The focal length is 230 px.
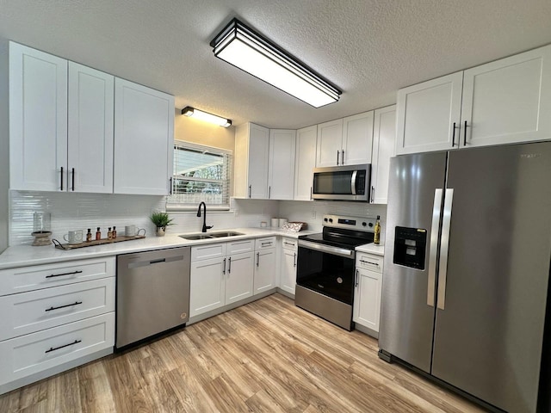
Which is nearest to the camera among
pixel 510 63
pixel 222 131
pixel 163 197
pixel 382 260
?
pixel 510 63

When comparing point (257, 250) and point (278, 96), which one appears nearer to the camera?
point (278, 96)

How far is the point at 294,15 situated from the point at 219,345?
2.65 meters

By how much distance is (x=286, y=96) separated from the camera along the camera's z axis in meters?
2.35

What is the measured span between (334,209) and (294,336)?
5.71ft

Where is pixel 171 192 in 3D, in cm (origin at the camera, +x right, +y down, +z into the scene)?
(-118, -16, 261)

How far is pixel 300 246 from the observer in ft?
9.66

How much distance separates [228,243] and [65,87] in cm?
199

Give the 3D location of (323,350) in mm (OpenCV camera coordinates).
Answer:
(449, 1356, 2152)

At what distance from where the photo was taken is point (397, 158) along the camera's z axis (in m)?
1.95

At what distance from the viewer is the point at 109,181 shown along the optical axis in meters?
2.10

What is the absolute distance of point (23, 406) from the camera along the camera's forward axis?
1460mm

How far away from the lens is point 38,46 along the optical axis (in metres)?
1.67

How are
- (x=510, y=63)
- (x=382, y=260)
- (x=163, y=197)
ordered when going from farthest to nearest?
(x=163, y=197) → (x=382, y=260) → (x=510, y=63)

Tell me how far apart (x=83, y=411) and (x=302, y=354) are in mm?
1598

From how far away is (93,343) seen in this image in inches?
72.2

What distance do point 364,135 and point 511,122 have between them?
4.25ft

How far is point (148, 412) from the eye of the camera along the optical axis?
1.47 metres

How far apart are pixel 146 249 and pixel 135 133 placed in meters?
1.13

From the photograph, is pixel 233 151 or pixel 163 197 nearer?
pixel 163 197

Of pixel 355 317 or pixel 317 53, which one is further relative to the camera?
pixel 355 317

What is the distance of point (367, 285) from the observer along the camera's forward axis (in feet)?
7.72

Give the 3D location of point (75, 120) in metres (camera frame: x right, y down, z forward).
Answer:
(-1.66, -0.72, 1.90)
